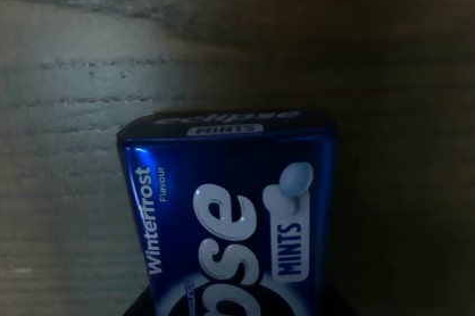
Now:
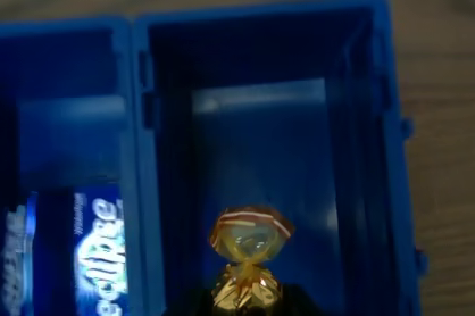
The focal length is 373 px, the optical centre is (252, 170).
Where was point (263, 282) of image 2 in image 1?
moved
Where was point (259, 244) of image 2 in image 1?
moved
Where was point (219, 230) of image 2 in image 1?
moved
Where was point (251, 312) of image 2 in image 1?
moved
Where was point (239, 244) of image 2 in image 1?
moved
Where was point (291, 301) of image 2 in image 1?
on the gripper
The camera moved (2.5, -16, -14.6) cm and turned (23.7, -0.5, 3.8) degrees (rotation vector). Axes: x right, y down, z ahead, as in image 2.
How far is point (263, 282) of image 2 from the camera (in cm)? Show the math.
In image 1: it moved, so can't triangulate
Depth ≈ 8.8 cm
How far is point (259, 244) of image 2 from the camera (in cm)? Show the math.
In image 1: it moved, so can't triangulate
Depth ≈ 9.6 cm
